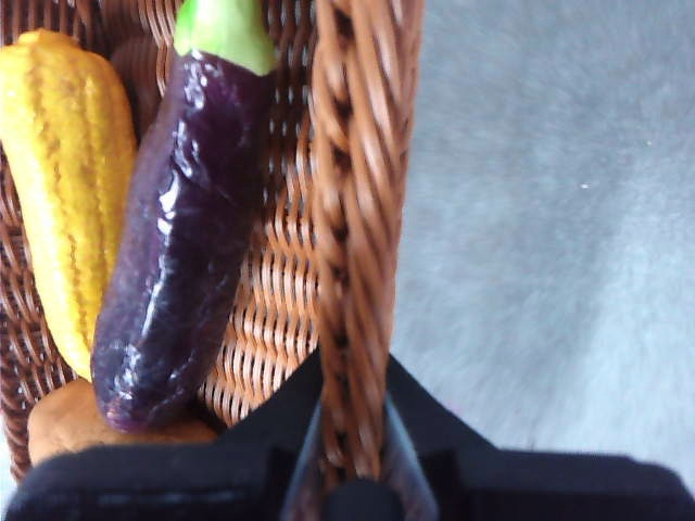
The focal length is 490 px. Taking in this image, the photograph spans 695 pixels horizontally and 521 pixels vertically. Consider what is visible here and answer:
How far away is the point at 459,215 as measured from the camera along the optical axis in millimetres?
219

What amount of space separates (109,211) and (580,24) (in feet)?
0.622

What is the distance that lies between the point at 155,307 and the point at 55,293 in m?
0.055

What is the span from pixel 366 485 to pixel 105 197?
0.483 feet

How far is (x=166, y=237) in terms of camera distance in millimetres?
140

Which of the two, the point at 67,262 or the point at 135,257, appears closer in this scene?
the point at 135,257

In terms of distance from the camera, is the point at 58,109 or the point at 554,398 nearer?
the point at 58,109

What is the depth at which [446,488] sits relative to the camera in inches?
2.38

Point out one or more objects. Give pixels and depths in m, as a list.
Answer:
- purple eggplant (185, 240): 0.141 m

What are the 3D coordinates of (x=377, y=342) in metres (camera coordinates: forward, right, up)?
(0.099, 0.004, -0.017)

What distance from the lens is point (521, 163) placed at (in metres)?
0.205

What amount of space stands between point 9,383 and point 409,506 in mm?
204

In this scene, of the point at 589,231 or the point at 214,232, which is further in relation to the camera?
the point at 589,231

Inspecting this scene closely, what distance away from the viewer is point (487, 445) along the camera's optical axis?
8.3cm

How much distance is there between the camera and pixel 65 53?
0.163 metres

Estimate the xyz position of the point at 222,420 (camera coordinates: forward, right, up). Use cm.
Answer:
(18.2, -5.0, -6.0)

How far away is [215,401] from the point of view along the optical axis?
0.611 feet

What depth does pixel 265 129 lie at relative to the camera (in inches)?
5.55
